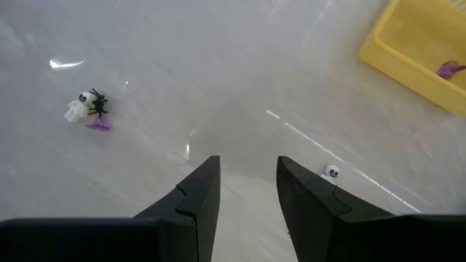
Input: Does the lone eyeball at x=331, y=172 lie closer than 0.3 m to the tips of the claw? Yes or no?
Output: Yes
